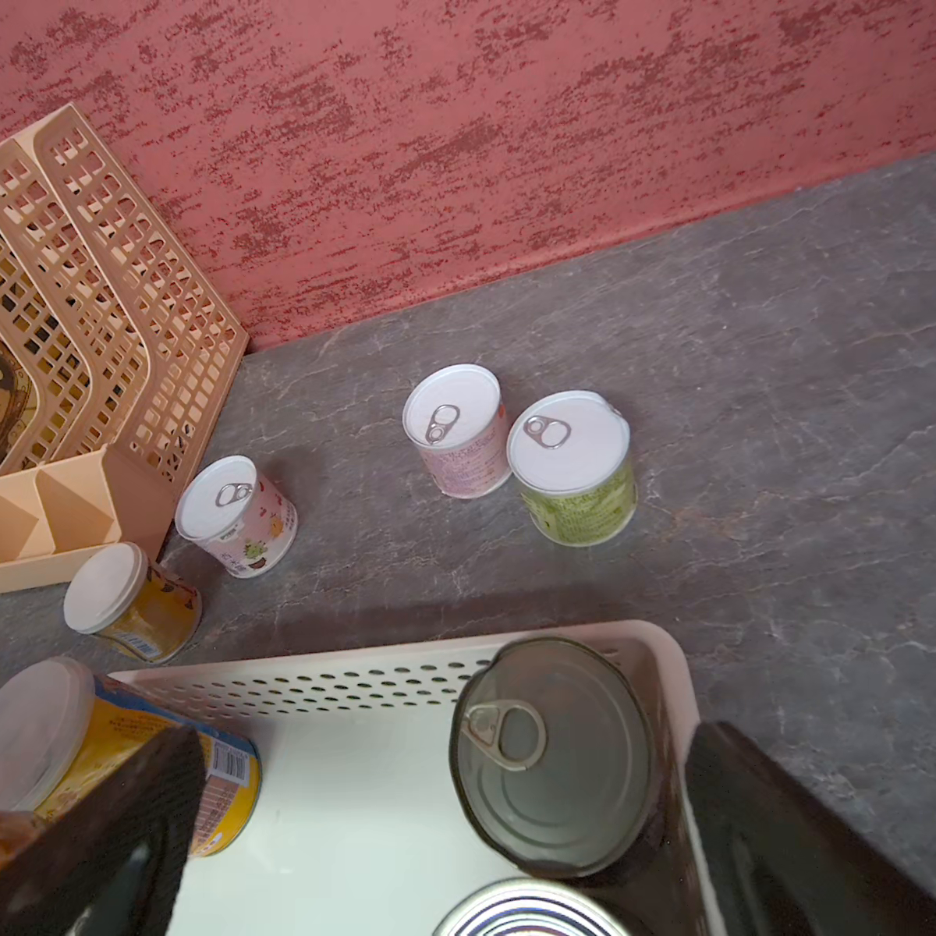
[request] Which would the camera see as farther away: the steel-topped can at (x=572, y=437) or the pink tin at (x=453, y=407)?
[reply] pink tin
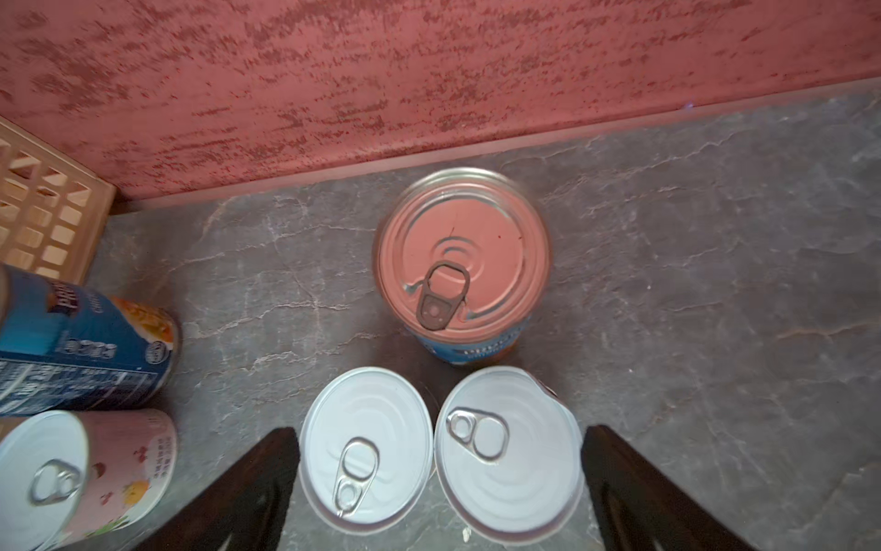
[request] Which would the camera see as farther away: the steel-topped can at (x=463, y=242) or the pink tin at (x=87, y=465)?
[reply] pink tin
